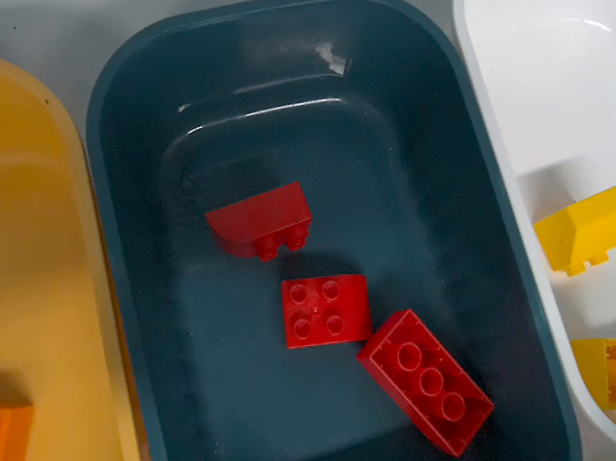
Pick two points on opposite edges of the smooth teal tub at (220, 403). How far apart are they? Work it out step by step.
Physical size ≈ 15.9 cm
Edges: (133, 363), (532, 273)
Size in the image = √((532 - 133)² + (363 - 273)²) = 409 px
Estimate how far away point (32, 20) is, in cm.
24.4
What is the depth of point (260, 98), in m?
0.238
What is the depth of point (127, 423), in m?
0.161
